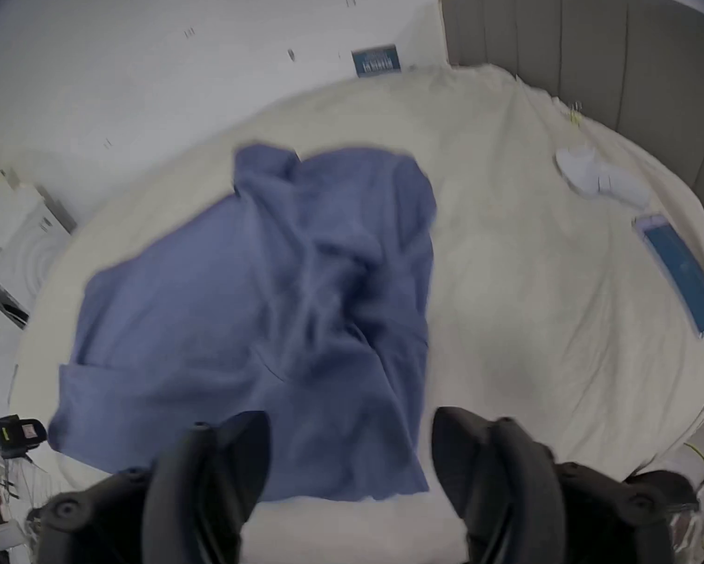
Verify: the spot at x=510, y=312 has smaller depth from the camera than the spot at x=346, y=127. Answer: yes
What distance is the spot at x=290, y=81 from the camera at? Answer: 85.6 cm
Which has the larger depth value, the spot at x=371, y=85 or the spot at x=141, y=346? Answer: the spot at x=371, y=85
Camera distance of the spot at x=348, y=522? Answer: 12.2 cm
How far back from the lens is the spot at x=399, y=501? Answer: 12.4 cm
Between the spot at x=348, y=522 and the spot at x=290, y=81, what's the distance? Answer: 123.5 cm
